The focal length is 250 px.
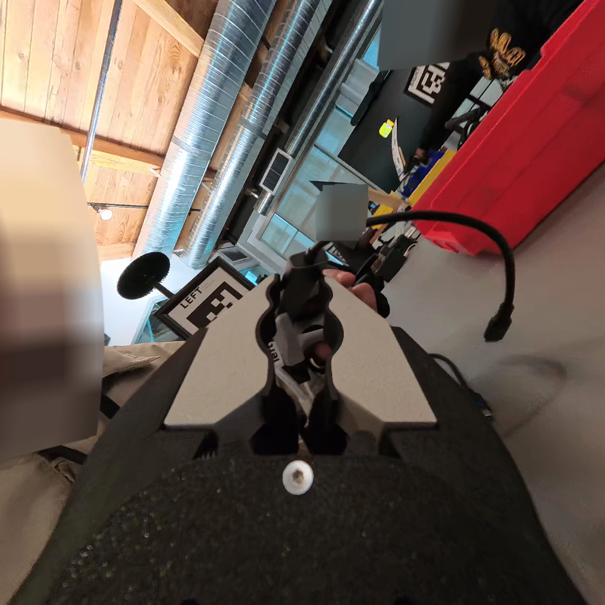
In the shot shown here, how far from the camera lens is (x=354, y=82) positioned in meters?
4.150

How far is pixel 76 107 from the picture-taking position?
216.7 centimetres

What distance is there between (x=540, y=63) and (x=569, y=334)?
0.464m

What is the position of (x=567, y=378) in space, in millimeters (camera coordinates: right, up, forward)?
(147, -42, 141)

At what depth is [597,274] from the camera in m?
0.167

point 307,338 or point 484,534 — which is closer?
point 484,534

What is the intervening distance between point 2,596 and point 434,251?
72.1cm

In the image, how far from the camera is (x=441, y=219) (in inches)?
4.77

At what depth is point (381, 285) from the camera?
1552 mm

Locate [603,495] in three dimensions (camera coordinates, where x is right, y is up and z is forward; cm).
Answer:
(11.8, -7.6, 10.0)

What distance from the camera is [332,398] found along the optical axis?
70mm

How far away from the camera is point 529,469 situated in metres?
0.127

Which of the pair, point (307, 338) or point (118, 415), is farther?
point (307, 338)

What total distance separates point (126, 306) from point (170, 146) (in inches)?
77.06

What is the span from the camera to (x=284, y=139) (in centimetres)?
456.2

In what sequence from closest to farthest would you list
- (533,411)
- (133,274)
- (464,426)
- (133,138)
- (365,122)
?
(464,426) < (533,411) < (133,274) < (133,138) < (365,122)

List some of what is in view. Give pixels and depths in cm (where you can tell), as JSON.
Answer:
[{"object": "red bin", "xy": [523, 147], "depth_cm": 24.7}, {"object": "framed black-and-white marker card", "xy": [209, 308], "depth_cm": 72.0}, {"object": "black cable", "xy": [462, 219]}, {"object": "grey tabletop", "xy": [523, 376], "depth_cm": 16.5}]

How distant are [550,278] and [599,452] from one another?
144 millimetres
